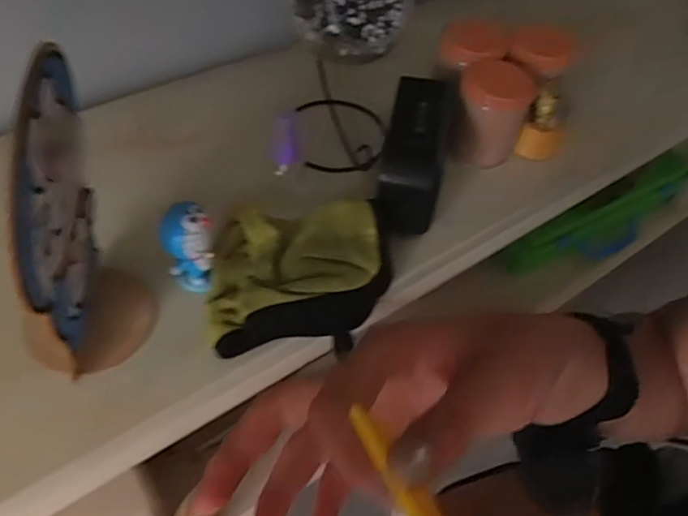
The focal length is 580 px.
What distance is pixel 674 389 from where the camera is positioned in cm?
36.4

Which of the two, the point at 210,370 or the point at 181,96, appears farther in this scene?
the point at 181,96

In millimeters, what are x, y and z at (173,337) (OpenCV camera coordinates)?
(-124, 58, 417)

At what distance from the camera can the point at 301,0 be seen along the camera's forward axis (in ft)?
1.485

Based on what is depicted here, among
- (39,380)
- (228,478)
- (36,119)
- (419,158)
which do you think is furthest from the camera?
(419,158)

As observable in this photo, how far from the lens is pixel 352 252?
1.410ft

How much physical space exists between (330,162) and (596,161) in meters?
0.286

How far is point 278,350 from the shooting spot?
0.422 m

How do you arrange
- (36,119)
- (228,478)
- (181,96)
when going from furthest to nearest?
(181,96) > (36,119) > (228,478)

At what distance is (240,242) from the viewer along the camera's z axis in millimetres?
449

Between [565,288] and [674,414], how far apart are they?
61.6cm

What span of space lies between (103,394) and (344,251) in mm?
192

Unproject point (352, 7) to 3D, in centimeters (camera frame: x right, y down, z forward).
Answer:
(0.7, -19.5, 44.8)

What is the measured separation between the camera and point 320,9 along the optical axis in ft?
1.492

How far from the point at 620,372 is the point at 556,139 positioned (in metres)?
0.326

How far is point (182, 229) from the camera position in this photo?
1.275ft

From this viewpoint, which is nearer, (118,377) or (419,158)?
(118,377)

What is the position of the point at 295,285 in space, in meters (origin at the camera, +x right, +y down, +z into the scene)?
(-0.033, 0.019, 0.397)

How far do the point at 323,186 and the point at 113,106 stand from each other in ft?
0.705

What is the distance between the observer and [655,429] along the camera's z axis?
37.2cm

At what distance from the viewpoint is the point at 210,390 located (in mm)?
405

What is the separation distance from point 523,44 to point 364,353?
1.876 feet

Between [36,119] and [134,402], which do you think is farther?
[134,402]
